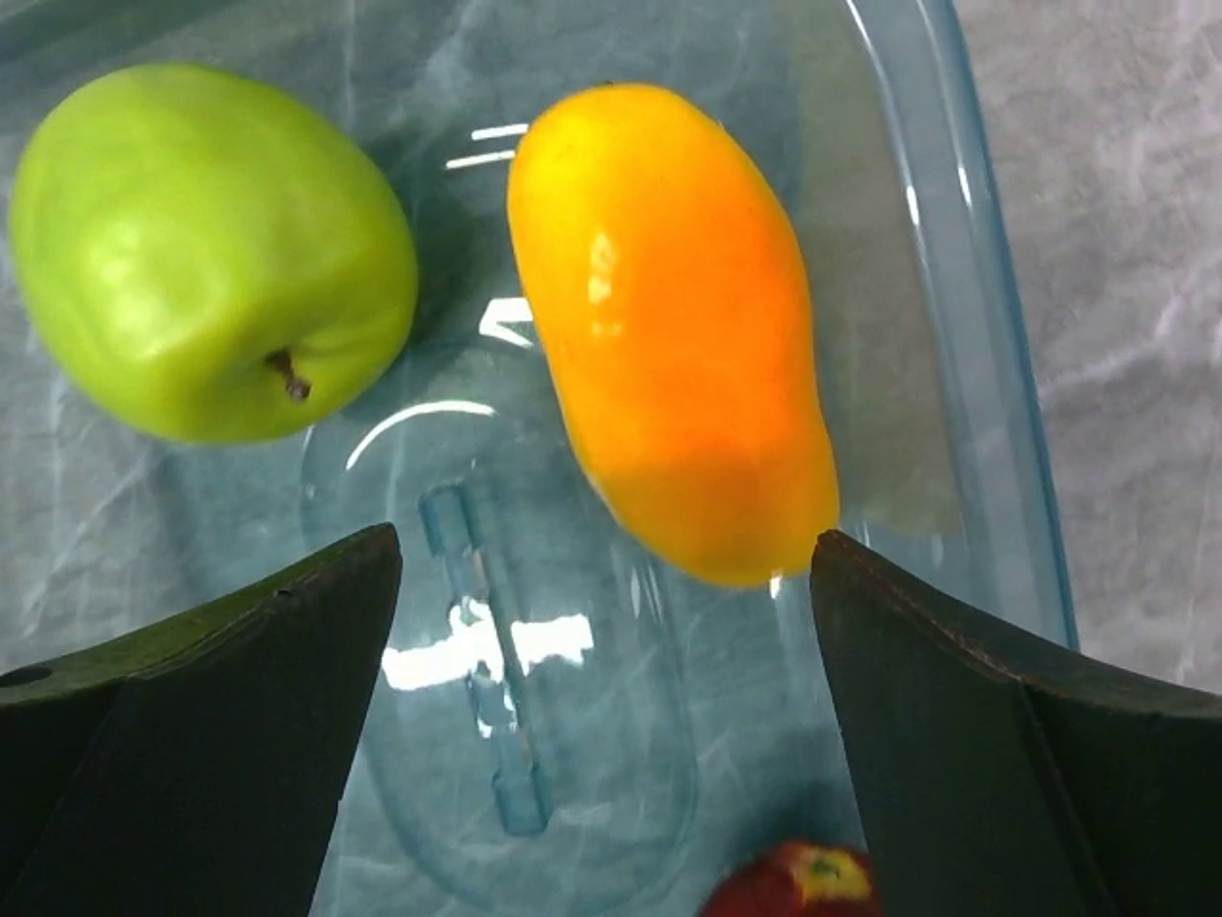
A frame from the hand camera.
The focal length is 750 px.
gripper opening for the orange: 5.8 cm
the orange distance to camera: 14.9 cm
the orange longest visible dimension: 11.3 cm
